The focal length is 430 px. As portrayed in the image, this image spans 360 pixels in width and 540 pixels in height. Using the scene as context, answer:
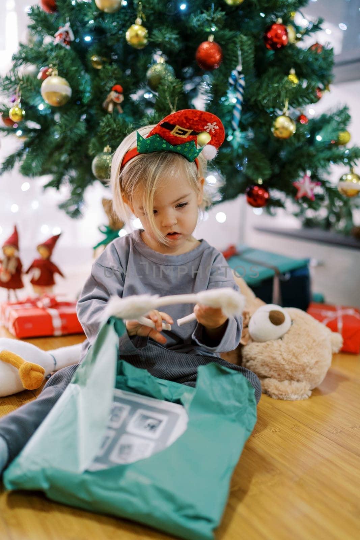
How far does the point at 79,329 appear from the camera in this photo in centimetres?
123

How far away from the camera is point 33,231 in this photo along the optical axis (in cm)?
169

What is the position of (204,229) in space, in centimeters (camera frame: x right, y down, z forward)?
(12, -20, 208)

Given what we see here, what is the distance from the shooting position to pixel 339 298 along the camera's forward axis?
1.73 metres

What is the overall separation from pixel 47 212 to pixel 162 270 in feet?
3.31

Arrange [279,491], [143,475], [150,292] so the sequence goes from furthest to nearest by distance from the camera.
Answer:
[150,292]
[279,491]
[143,475]

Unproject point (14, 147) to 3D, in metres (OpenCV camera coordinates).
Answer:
(-0.58, -0.43, 1.50)

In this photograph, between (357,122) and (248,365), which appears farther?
(357,122)

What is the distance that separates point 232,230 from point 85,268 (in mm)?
809

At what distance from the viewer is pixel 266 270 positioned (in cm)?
138

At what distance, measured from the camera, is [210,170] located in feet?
3.34

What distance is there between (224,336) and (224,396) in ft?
0.38

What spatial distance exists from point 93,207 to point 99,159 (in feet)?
2.81

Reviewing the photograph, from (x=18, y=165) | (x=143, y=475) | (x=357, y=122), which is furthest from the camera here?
(x=357, y=122)

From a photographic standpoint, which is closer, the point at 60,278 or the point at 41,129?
the point at 41,129

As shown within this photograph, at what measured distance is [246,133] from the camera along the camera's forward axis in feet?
3.70

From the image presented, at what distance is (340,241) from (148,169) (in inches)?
46.3

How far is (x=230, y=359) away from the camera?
3.31 ft

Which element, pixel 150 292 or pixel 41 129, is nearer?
pixel 150 292

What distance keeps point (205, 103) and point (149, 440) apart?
2.70 feet

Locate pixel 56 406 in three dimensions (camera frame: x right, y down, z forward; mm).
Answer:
(-182, 201, 629)

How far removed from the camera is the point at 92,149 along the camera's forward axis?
3.35ft

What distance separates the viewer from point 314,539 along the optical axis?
1.80ft
